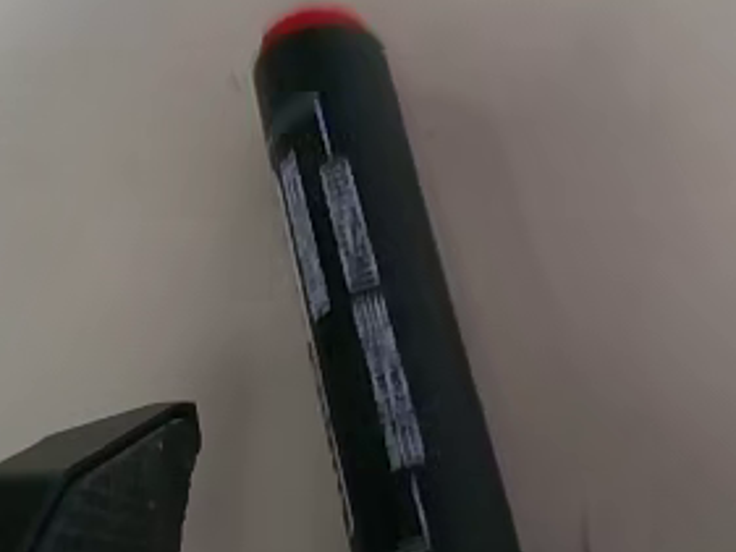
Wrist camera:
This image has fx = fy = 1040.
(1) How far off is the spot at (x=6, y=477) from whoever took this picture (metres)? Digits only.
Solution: 0.078
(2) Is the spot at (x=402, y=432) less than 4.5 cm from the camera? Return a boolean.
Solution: false
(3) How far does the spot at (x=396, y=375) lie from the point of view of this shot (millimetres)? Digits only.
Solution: 112
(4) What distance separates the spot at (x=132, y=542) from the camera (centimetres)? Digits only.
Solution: 8.5
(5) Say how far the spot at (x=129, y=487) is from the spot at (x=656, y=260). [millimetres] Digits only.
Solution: 71
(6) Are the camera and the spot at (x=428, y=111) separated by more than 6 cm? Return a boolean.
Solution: true
